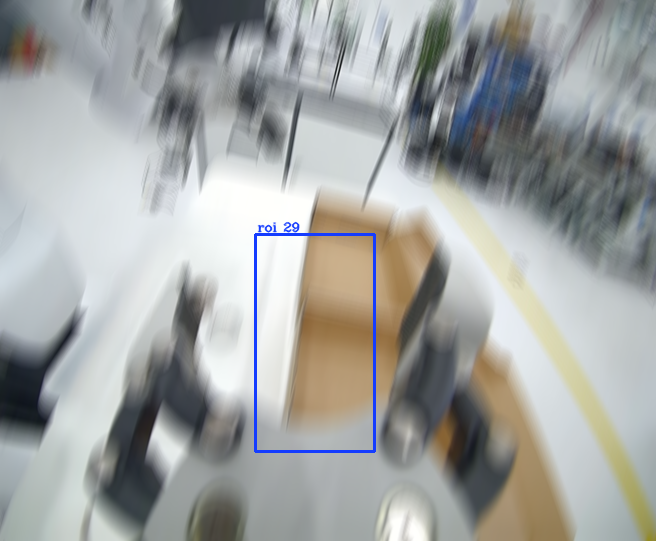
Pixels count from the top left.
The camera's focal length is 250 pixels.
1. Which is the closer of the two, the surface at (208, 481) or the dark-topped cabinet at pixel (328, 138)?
Should be the surface at (208, 481).
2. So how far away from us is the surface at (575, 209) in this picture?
About 3.17 meters from the camera.
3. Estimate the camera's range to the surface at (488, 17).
Roughly 3.72 meters.
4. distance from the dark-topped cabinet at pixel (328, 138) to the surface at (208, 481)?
Roughly 1.05 meters in a straight line.
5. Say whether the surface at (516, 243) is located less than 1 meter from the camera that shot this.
No
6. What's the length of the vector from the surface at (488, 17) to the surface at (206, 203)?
About 5.94 meters apart.
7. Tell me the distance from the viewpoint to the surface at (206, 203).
I'd say 0.61 meters.
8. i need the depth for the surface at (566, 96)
I'd say 4.05 meters.
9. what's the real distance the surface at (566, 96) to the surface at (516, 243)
Around 4.07 meters.
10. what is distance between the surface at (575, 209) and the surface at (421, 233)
It's about 4.23 meters.
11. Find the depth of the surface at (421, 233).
The camera is 0.66 meters from the surface at (421, 233).
